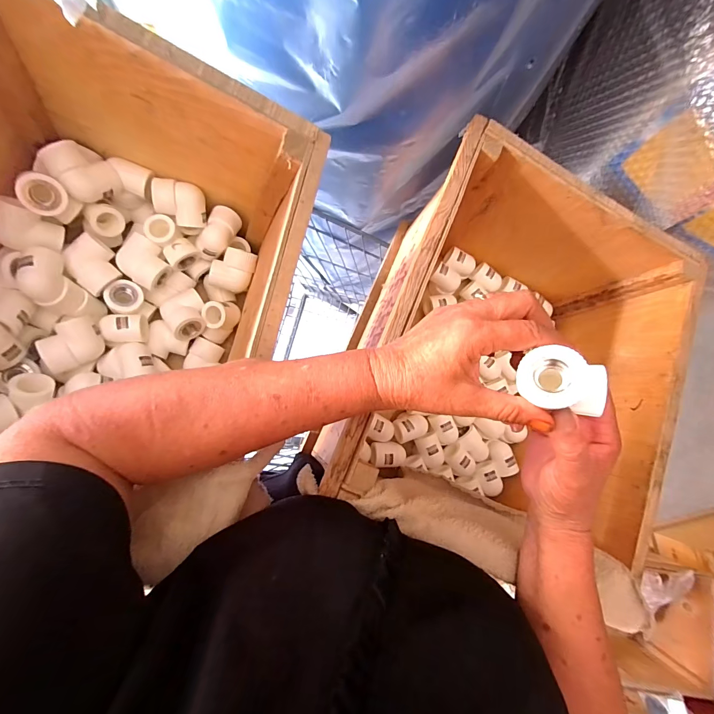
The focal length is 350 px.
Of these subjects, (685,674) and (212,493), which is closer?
(212,493)

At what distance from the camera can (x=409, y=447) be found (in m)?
0.56

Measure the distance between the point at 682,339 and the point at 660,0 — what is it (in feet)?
1.13

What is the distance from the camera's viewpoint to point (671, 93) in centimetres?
36.4

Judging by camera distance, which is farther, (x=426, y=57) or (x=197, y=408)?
(x=426, y=57)

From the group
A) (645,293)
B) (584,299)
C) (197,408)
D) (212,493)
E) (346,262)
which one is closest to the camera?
(197,408)

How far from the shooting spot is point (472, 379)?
0.793 feet

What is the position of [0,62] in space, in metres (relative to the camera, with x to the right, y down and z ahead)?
(-0.296, -0.244, 0.292)

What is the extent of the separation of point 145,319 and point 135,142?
19.6 cm

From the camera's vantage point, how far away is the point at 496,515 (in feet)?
1.29

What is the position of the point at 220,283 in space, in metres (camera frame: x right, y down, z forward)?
(-0.178, -0.096, 0.457)

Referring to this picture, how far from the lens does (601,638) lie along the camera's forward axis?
0.28 meters

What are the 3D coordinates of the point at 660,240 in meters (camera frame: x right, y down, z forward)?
(0.361, -0.139, 0.419)

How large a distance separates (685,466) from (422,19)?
80.98 inches

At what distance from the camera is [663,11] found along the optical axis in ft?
1.12

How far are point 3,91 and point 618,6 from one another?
63.0 cm

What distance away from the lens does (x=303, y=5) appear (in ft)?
0.89

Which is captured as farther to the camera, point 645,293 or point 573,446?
point 645,293

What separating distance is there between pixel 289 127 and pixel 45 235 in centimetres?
28.5

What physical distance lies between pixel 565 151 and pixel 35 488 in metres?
0.68

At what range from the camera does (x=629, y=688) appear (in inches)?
42.04

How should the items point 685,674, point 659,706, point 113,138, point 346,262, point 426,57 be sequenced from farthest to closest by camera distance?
1. point 685,674
2. point 659,706
3. point 346,262
4. point 113,138
5. point 426,57

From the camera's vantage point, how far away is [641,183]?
1.410 ft
